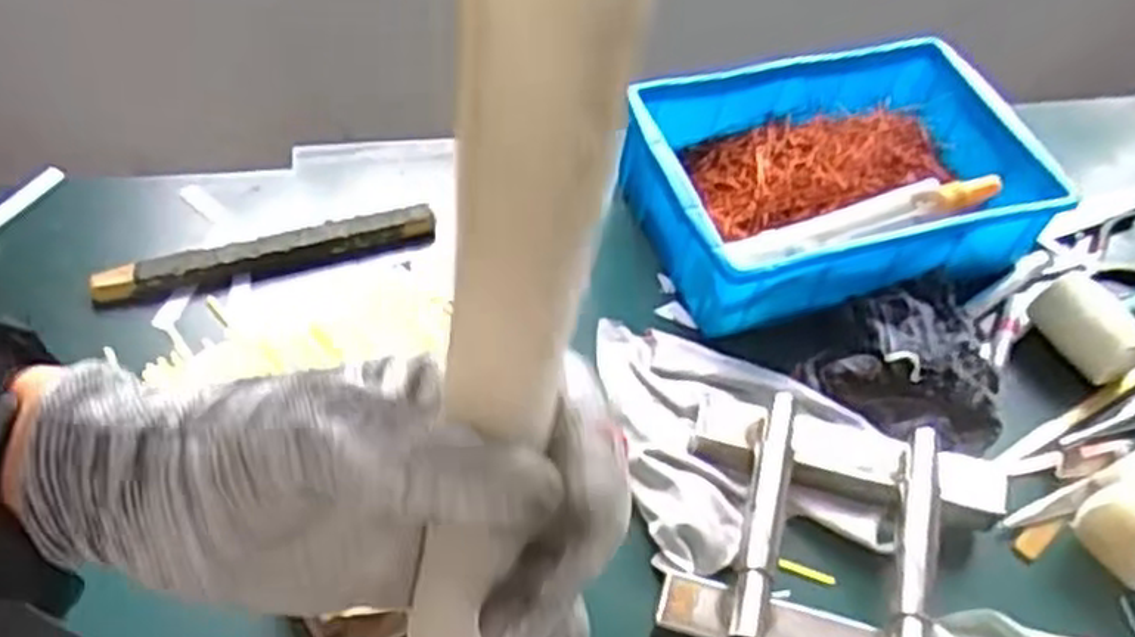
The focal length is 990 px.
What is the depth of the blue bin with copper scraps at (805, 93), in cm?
77.3
